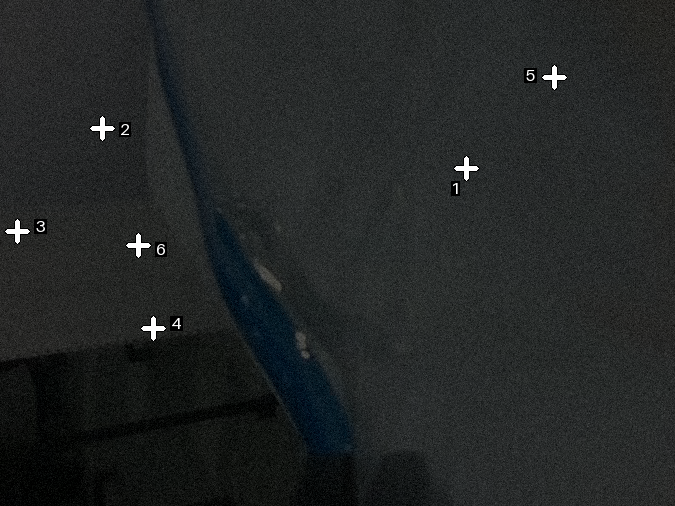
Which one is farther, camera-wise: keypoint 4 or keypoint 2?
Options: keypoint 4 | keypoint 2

keypoint 4

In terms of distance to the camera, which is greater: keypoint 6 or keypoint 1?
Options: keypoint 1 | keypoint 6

keypoint 6

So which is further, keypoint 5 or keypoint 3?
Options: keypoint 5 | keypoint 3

keypoint 3

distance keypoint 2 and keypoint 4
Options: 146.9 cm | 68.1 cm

68.1 cm

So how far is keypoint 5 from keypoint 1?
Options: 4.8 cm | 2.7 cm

4.8 cm

